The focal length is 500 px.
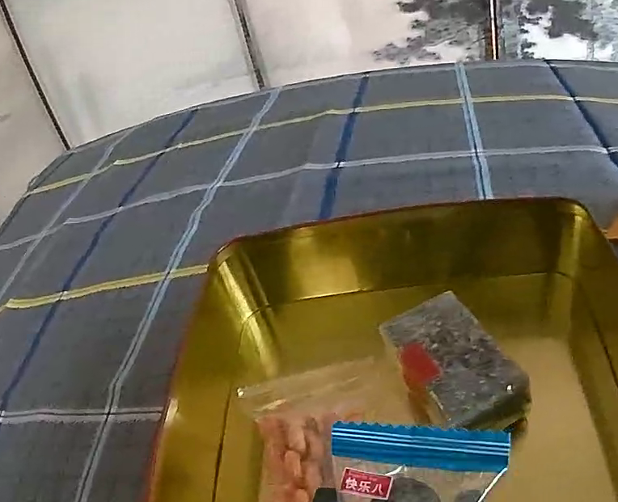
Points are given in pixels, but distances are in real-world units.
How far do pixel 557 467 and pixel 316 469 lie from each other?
0.304ft

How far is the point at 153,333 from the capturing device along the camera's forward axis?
0.285m

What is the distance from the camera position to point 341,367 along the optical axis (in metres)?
0.213

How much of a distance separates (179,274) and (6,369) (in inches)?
5.95

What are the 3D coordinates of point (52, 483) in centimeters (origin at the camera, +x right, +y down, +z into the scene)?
(-14.3, 11.0, 22.0)

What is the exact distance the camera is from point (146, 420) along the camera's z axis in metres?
0.234

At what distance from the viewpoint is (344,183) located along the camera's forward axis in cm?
35.8

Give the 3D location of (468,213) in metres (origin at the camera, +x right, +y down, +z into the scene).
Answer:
(0.072, -0.019, 0.222)

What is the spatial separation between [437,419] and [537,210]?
0.361 feet

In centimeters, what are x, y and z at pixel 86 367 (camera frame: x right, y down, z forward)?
(-13.9, 6.3, 28.1)

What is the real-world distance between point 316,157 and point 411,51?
26.74 inches

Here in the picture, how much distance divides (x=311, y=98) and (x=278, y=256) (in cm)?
32.9

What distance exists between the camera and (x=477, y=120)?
1.309ft

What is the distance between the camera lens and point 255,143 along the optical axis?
1.513ft

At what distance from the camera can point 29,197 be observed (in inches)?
22.75

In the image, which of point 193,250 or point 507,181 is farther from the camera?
point 193,250

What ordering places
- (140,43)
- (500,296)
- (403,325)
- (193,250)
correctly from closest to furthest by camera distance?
(403,325) < (500,296) < (193,250) < (140,43)

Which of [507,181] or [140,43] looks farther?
[140,43]

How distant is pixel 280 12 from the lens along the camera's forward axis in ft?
3.155

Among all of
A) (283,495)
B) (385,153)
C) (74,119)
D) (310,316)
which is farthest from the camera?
(74,119)

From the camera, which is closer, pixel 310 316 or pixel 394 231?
pixel 394 231

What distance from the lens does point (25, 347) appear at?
322 millimetres

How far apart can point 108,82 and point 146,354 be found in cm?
97.9
